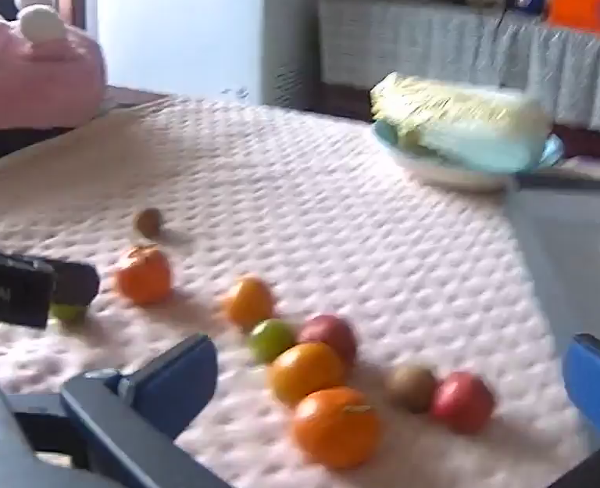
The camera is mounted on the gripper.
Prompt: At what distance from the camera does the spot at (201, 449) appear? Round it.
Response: It's about 11 inches away.

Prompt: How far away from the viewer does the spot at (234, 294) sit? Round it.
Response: Somewhere near 14 inches.

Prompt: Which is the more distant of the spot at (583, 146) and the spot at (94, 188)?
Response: My answer is the spot at (583, 146).

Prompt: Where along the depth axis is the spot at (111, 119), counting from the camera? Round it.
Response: 28 inches.

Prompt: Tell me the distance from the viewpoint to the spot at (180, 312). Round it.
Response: Estimated at 15 inches.

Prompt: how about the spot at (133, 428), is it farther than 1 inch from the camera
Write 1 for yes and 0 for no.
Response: 1

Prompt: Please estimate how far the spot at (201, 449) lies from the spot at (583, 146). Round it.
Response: Just about 71 inches.

